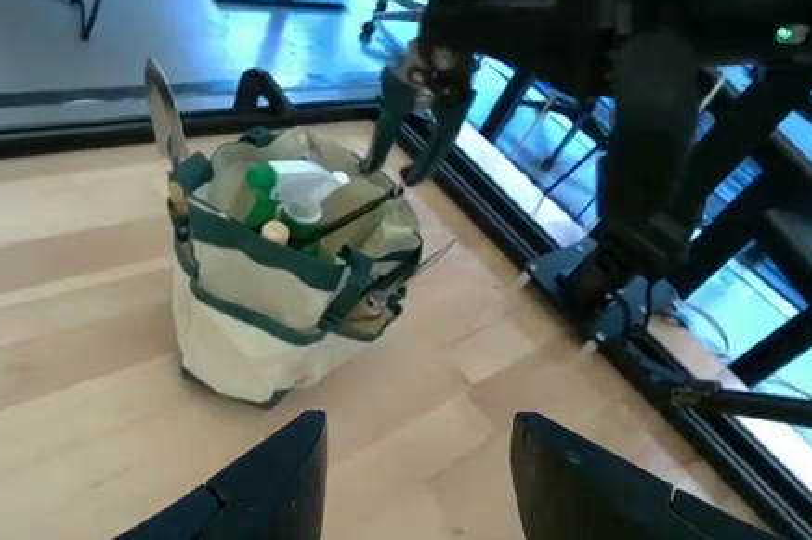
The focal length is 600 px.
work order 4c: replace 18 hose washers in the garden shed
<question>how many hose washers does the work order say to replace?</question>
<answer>18 hose washers</answer>
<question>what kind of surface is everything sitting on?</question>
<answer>a light wooden tabletop</answer>
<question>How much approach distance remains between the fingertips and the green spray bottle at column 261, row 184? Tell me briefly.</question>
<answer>Still 0.293m.</answer>
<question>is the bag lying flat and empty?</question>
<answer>no, it's upright with things in it</answer>
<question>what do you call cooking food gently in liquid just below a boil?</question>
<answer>simmering</answer>
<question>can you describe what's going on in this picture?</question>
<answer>a cream fabric bag with green trim stands on a light wood table, holding a green and white spray bottle and some tools. a dark robot arm with a gripper reaches in from the upper right, and two more dark gripper fingers show at the bottom. there's a shiny floor and some furniture legs in the background.</answer>
